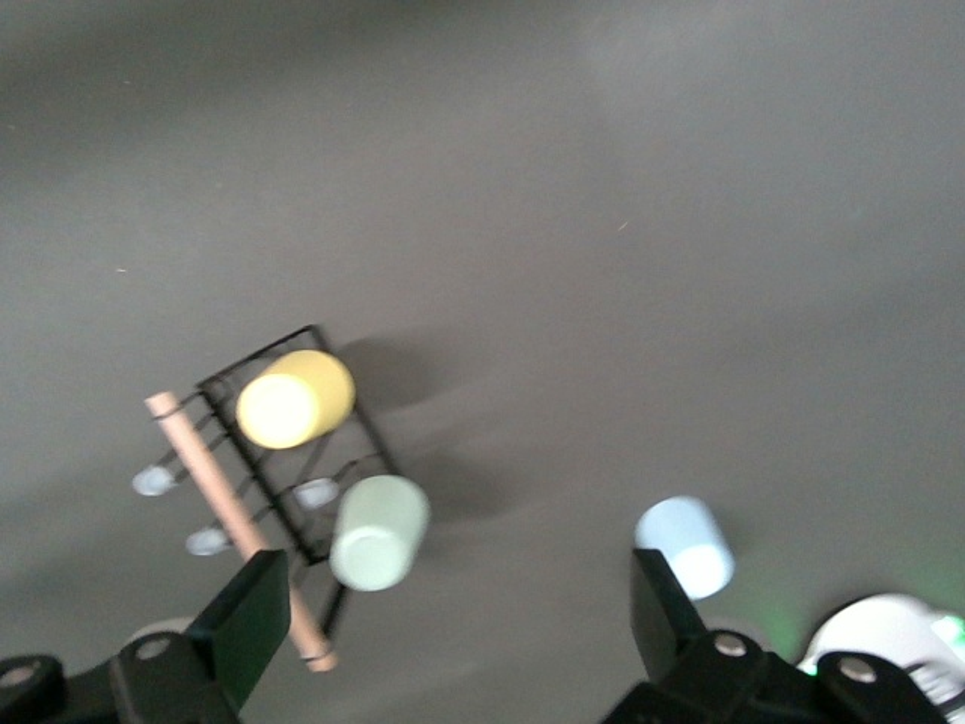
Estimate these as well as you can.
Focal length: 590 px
What's the minimum gripper opening that fits around the yellow cup (millimeters)? No need to be exact. -> 70
distance from camera to the yellow cup (millimeters)? No need to be exact. -> 437
